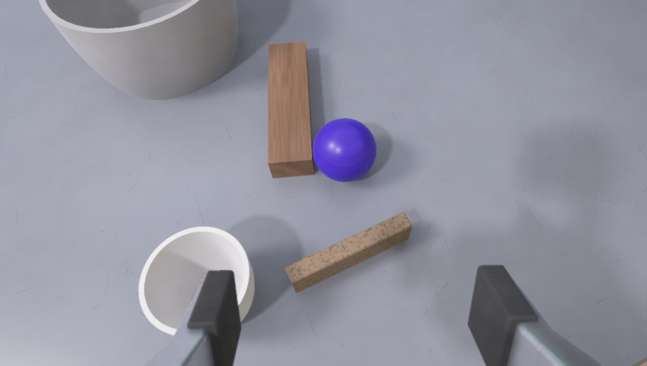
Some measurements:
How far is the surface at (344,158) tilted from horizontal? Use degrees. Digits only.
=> 50
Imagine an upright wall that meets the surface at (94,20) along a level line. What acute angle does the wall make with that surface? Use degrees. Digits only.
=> 10
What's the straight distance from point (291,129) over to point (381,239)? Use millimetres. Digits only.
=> 102
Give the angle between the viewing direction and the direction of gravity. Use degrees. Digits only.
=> 30
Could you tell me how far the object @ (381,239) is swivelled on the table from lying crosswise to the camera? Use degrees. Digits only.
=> 25
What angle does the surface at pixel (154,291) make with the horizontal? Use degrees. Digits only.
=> 86
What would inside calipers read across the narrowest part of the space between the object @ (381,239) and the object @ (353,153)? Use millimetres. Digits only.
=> 36
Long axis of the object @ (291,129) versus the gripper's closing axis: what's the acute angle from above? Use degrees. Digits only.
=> 87
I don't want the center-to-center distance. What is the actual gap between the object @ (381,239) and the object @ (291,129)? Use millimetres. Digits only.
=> 62
